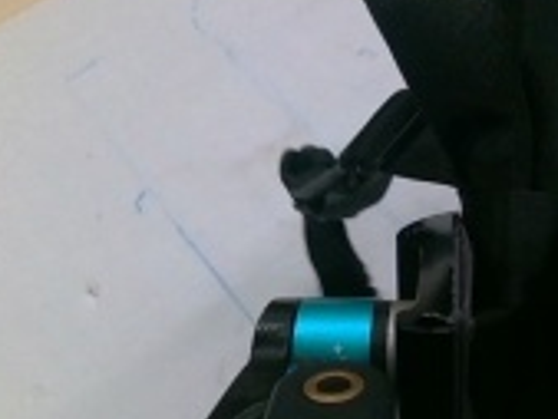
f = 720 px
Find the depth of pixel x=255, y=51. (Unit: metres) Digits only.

0.277

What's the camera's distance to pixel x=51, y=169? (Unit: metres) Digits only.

0.272

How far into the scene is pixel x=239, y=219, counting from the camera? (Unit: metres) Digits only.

0.240

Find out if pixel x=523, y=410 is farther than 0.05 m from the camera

Yes.

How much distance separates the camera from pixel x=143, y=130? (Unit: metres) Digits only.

0.271

